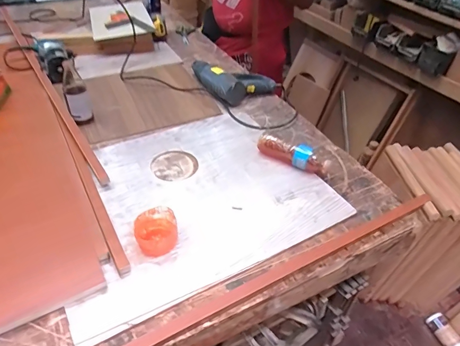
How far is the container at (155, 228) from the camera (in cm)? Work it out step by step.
Edges: (155, 207), (155, 257)
Actual span ≈ 9.8 cm
Apparent span = 257 − 207 = 50 px
Focal length ≈ 360 px
Distance from the camera = focal length × actual span / apparent span = 360 × 9.8 / 50 = 70.6 cm
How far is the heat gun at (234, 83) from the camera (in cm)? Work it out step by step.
Edges: (191, 68), (277, 88)
Actual span ≈ 29.1 cm
Apparent span = √((277 − 191)² + (88 − 68)²) = 88 px
Distance from the camera = focal length × actual span / apparent span = 360 × 29.1 / 88 = 119.0 cm
